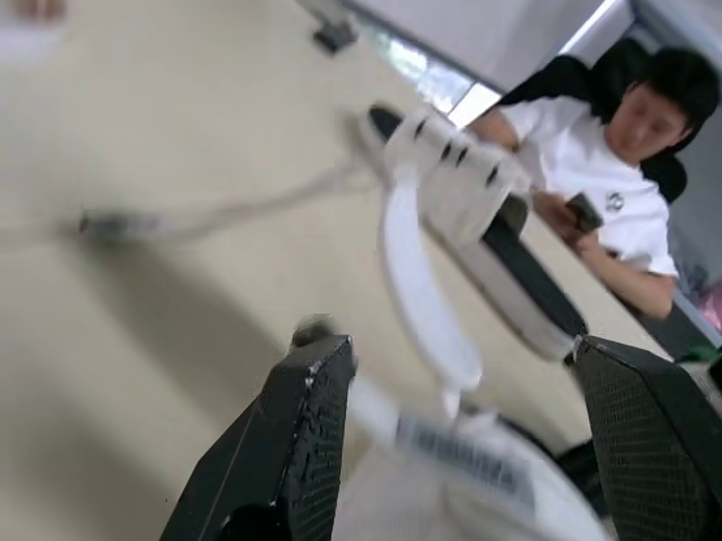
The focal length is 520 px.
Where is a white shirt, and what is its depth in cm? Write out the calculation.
Location: (567, 157)
Edge pixels: (525, 103), (674, 276)
Apparent span = sqrt((674 - 525)^2 + (276 - 103)^2) = 228 px
Physical span ≈ 55.2 cm
Distance = focal length * physical span / apparent span = 520 * 55.2 / 228 = 125.9 cm
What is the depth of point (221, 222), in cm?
24.5
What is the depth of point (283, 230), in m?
0.276
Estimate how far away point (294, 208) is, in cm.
29.6
